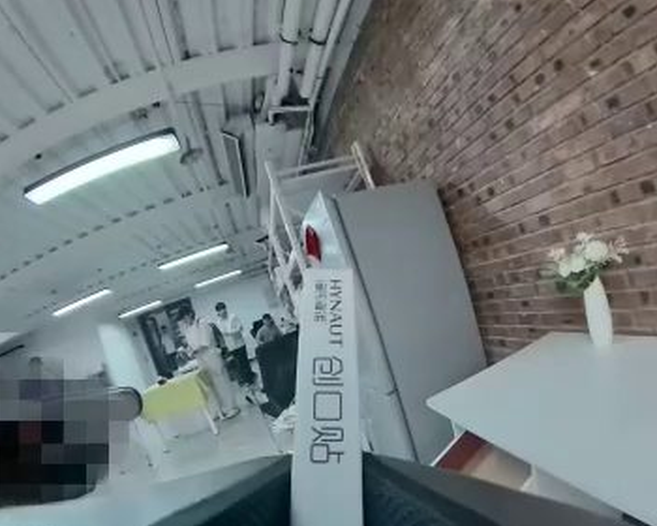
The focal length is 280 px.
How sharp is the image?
Somewhat soft, with a pixelated patch at lower left.
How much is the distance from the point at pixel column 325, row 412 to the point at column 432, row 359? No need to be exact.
1188 mm
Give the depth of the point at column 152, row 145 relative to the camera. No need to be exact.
1836 mm
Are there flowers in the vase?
Yes, there are white flowers in it.
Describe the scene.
A tilted wide-angle view shows an indoor room with a brick wall, a tall grey cabinet or fridge, and a white table holding a vase of white flowers. A white box with dark lettering is in the foreground, at the gripper. People stand near a yellow-covered table in the background, under long ceiling lights.
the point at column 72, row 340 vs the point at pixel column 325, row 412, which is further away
The point at column 72, row 340
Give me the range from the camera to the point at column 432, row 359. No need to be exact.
1125 mm
